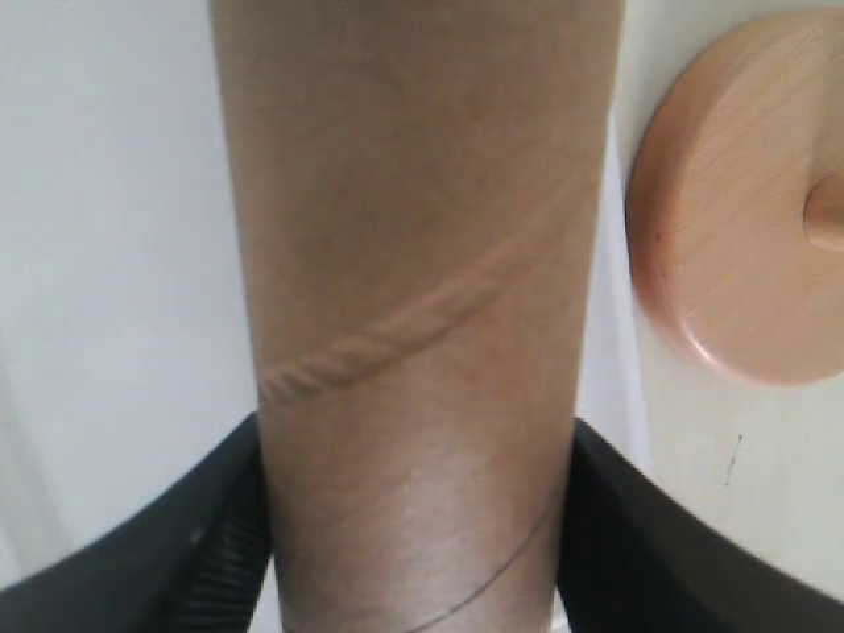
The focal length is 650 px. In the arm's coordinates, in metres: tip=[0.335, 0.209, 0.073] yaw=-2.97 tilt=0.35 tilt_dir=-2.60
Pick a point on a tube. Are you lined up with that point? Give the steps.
Tube: at (417, 264)
Where the gripper would land: (417, 461)
Offset right in the image ≈ -0.014 m
Offset up in the image ≈ 0.044 m
Image right, in the arm's axes = (cos(yaw), sin(yaw)) = (cos(-2.97), sin(-2.97)) = (-0.985, -0.171)
Image up, in the arm's axes = (-sin(yaw), cos(yaw)) = (0.171, -0.985)
Move = offset right · image right + offset up · image up = -0.014 · (-0.985, -0.171) + 0.044 · (0.171, -0.985) = (0.021, -0.041) m
Goal = tip + move = (0.335, 0.209) + (0.021, -0.041) = (0.356, 0.168) m
Length of the move = √(0.021² + (-0.041)²) = 0.046 m
Lined up (within 0.02 m)? 0.046 ≥ 0.02, so no
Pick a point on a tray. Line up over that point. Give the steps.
Tray: at (120, 264)
Where the gripper would land: (417, 461)
Offset right in the image ≈ -0.055 m
Offset up in the image ≈ 0.022 m
Image right, in the arm's axes = (cos(yaw), sin(yaw)) = (cos(-2.97), sin(-2.97)) = (-0.985, -0.171)
Image up, in the arm's axes = (-sin(yaw), cos(yaw)) = (0.171, -0.985)
Move = offset right · image right + offset up · image up = -0.055 · (-0.985, -0.171) + 0.022 · (0.171, -0.985) = (0.058, -0.012) m
Goal = tip + move = (0.335, 0.209) + (0.058, -0.012) = (0.393, 0.197) m
Length of the move = √(0.058² + (-0.012)²) = 0.059 m
Lined up before moving (within 0.02 m)? 0.059 ≥ 0.02, so no
